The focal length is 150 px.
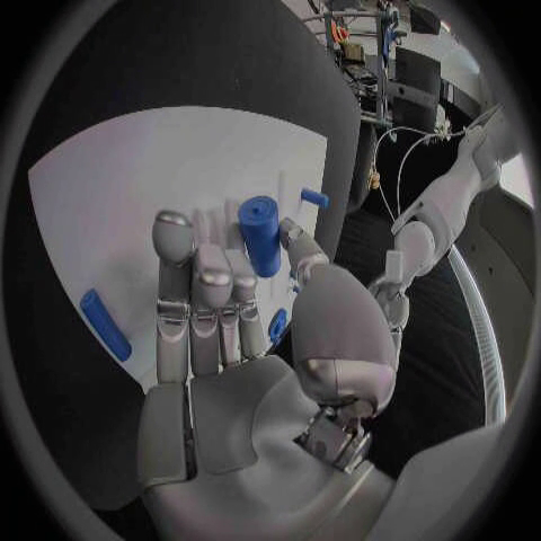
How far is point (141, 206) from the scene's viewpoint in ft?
0.268

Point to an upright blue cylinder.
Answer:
[262,234]

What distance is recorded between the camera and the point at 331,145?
0.295 metres

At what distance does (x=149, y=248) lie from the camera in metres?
0.096

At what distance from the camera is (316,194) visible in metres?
0.223

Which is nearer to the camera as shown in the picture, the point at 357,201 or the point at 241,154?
the point at 241,154

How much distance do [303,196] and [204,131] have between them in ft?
0.590

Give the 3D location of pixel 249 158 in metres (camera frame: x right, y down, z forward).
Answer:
(-0.018, -0.094, 0.142)

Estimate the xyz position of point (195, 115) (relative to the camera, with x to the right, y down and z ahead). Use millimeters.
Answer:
(-55, -96, 86)

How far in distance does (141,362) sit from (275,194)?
226 mm

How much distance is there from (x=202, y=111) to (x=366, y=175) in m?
1.444

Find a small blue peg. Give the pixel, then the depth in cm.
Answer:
(315, 198), 22.4 cm

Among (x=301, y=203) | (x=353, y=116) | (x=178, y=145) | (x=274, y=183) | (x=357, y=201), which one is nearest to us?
(x=178, y=145)

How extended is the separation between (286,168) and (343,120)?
0.955 feet

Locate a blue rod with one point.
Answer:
(104,326)

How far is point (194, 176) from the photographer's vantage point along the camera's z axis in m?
0.106

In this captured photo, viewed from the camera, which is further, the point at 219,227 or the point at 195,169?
the point at 219,227

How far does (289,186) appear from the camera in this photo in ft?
0.687

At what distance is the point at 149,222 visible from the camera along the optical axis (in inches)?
3.57

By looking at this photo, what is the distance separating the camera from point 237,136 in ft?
0.399
